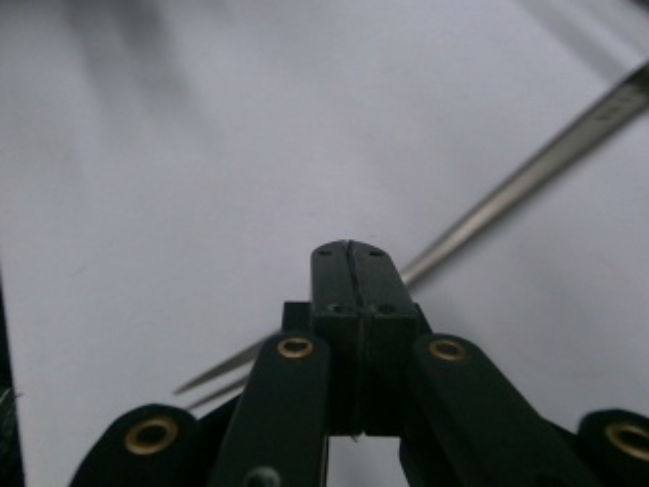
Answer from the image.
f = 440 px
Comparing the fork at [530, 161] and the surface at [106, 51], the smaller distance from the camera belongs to the fork at [530, 161].
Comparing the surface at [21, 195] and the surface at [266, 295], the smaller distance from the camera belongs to the surface at [266, 295].
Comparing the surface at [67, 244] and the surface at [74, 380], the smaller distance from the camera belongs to the surface at [74, 380].
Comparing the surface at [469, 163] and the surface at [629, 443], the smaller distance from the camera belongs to the surface at [629, 443].
